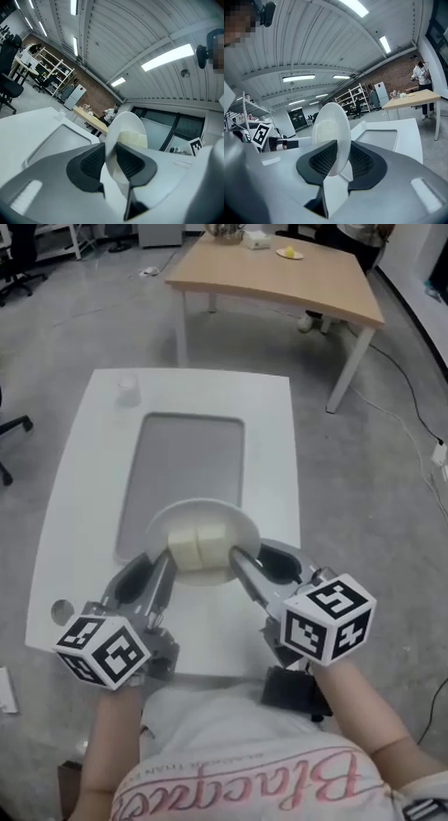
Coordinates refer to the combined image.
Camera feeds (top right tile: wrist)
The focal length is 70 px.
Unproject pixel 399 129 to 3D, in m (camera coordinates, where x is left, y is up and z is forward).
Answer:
(-0.413, -0.122, 0.316)

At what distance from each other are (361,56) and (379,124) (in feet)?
10.14

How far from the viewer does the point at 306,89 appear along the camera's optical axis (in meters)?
3.70

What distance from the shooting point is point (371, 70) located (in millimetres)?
3057

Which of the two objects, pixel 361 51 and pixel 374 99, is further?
pixel 374 99

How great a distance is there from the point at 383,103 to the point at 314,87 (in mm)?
4107

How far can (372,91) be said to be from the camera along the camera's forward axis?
10.588ft

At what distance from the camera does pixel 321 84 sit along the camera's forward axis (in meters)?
4.07

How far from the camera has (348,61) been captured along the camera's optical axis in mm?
2493

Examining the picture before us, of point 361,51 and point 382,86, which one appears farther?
point 382,86

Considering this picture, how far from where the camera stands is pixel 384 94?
273.2cm

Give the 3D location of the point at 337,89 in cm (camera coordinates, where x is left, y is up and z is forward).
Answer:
(-10.3, 186.8, 519.9)

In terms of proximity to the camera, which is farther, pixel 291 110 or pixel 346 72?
pixel 291 110

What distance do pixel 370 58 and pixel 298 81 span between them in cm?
358.8

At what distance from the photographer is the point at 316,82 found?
3.65 meters

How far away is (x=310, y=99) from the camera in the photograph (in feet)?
16.96

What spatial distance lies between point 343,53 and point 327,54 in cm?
58.8
